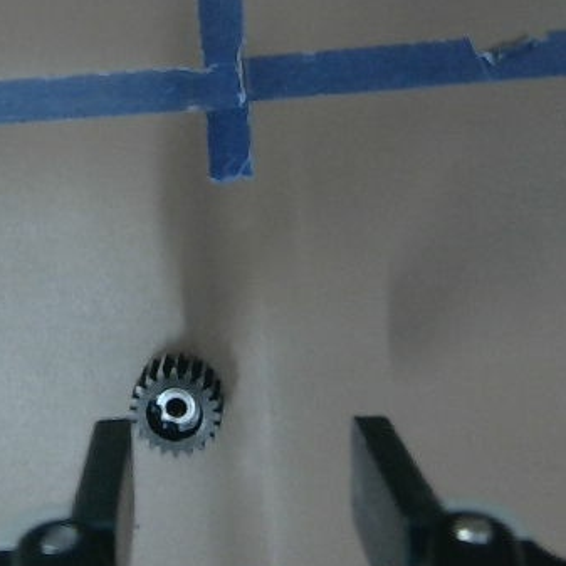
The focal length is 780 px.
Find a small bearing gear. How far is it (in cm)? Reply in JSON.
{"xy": [177, 400], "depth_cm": 18.3}
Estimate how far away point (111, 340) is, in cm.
18.9
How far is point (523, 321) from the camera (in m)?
0.181
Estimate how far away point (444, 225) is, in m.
0.179
